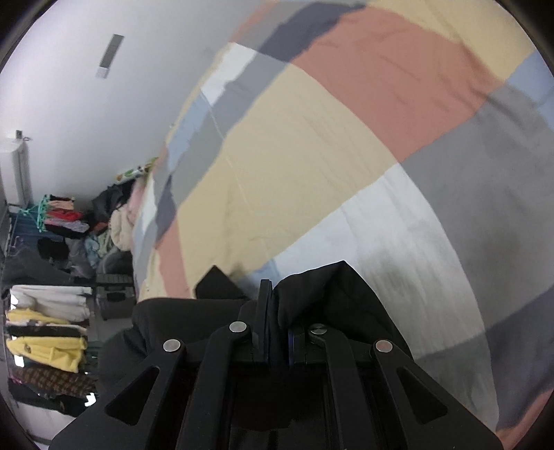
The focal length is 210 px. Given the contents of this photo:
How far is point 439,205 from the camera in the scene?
13.4cm

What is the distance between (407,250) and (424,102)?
0.468 feet

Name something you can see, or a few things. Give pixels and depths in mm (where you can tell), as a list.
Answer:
- bedspread (294, 145): 248 mm
- white appliance (14, 166)

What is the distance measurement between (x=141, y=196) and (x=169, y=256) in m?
1.346

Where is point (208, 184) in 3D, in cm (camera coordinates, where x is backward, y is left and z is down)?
(-39.4, 13.1, -9.0)

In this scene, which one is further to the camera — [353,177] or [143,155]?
[143,155]

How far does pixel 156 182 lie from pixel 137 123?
109.8cm

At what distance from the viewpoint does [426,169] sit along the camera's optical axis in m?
0.142

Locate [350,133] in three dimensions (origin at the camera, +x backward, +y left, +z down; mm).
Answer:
(-195, -79, -101)

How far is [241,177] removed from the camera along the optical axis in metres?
0.318

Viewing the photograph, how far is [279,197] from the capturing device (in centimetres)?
25.7

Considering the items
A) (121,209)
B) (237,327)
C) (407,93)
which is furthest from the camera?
(121,209)

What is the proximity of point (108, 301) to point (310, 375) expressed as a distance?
6.935 feet

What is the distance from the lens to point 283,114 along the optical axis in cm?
26.5

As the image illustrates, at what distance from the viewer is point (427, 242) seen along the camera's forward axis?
0.458ft

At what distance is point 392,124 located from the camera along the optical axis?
163 millimetres

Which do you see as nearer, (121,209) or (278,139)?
(278,139)

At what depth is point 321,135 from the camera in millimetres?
221
